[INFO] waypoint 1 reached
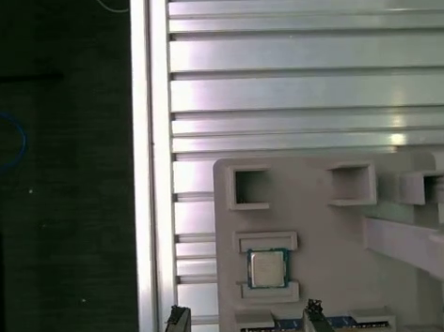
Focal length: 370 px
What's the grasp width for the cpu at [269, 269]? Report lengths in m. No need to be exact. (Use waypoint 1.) That'd be about 0.04 meters.
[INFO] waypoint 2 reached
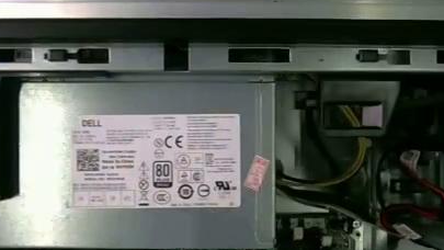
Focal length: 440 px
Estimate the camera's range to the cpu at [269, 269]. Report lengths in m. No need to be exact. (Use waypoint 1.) I'd estimate 0.34 meters.
